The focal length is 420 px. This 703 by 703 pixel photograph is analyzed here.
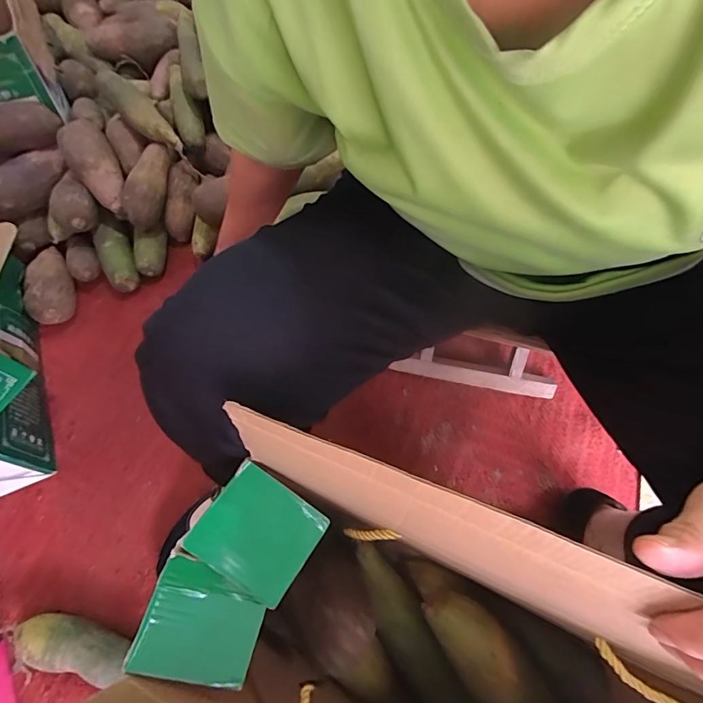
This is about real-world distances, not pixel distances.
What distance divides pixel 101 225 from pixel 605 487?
3.099 feet

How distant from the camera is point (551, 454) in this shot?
2.076 ft

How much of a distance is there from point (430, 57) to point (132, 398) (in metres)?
0.67

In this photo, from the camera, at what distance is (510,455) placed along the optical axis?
626 millimetres

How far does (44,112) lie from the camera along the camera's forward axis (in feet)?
2.51

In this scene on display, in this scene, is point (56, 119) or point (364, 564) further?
point (56, 119)

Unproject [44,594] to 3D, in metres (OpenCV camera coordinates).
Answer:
(-0.413, 0.327, 0.566)

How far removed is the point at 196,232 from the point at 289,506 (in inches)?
24.77

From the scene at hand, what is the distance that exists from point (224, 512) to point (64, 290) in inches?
25.57

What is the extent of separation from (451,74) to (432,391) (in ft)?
1.73

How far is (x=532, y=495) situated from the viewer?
0.60 metres

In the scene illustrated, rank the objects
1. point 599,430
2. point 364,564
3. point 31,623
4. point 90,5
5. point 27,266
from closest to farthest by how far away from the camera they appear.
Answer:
point 364,564 < point 31,623 < point 599,430 < point 27,266 < point 90,5

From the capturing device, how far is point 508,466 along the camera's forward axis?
62.0 centimetres

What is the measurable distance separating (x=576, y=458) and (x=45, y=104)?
1090 millimetres

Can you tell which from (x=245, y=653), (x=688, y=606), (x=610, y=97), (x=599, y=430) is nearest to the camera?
(x=688, y=606)

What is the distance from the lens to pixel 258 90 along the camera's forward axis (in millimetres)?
270

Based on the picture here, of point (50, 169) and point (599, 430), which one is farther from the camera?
point (50, 169)

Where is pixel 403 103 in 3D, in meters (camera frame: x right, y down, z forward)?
(0.027, -0.129, 0.219)

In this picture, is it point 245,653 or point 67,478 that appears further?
point 67,478

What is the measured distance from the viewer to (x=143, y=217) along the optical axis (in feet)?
2.42

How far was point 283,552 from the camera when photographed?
0.903 ft

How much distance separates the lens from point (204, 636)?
0.26 meters

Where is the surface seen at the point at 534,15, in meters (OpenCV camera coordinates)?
(0.074, -0.137, 0.171)
